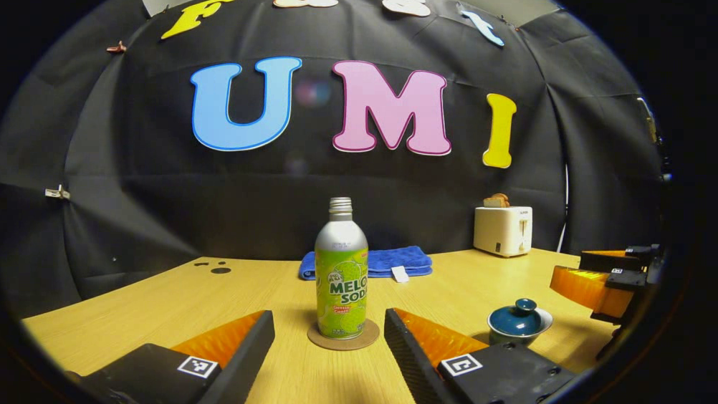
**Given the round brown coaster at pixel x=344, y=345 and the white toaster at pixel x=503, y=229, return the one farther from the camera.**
white toaster

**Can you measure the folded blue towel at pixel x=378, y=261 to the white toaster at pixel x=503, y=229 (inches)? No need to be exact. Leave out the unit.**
15

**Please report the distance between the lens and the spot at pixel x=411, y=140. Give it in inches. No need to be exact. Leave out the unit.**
24

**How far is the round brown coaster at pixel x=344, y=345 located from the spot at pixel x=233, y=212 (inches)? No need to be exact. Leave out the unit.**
19

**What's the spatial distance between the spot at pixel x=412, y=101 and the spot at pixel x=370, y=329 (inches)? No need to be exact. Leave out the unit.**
25

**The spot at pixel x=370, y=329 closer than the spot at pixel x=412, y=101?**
Yes

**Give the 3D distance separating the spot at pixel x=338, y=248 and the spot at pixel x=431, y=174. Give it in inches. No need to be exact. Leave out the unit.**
19

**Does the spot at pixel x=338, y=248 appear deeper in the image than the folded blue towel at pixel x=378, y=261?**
No

